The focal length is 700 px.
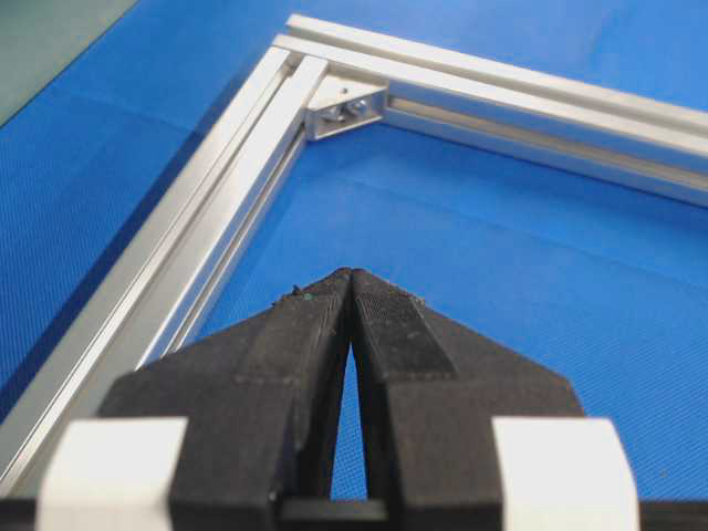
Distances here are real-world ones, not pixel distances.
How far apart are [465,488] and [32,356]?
0.188m

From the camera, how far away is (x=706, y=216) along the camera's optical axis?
27.2cm

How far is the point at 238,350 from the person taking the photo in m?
0.088

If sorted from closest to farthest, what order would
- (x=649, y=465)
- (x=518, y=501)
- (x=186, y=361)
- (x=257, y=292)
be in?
(x=518, y=501), (x=186, y=361), (x=649, y=465), (x=257, y=292)

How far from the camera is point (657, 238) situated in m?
0.263

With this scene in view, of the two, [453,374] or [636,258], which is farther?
[636,258]

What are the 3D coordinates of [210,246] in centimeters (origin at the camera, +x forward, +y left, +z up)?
(21.0, 3.9, 0.4)

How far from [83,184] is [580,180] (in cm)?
19.2

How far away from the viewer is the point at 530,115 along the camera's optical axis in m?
0.271

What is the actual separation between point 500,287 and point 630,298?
0.149ft

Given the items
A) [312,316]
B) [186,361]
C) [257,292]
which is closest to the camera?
[186,361]

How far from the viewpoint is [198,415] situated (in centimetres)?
7.0

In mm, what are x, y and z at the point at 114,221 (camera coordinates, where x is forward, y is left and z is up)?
(252, 81, 14)

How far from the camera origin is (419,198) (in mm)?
268

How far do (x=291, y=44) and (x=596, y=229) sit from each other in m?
0.140

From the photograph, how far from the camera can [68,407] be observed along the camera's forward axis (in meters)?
0.176

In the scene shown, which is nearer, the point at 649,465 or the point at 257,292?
the point at 649,465

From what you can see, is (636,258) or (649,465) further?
(636,258)

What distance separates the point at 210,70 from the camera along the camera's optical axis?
31.2 cm

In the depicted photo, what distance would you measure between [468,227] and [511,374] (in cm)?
18.7

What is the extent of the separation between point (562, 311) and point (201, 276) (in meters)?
0.121

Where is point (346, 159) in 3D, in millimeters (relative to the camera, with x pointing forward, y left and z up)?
(279, -2, 40)

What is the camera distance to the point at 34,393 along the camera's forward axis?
0.574 feet
